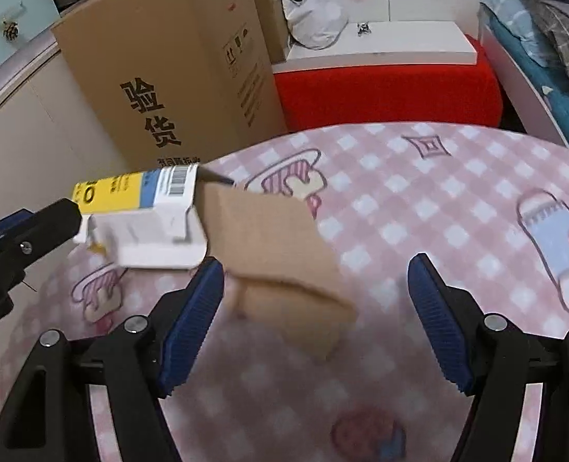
Q: which one closer to camera, pixel column 262, row 392 or pixel column 150, row 238?
A: Pixel column 262, row 392.
Q: What's the depth of pixel column 215, row 220 in this frame? Roughly is fine.
A: About 158 mm.
Q: Give me the range from the camera to pixel column 292, row 360. Roughly is fine.
A: About 136 mm.
Q: What's the depth to pixel column 153, row 186? Roughly is fine.
A: About 153 mm.
Q: How far away does pixel column 205, row 429 sit from the point where this was shot? Roughly is fine.
A: About 125 mm.
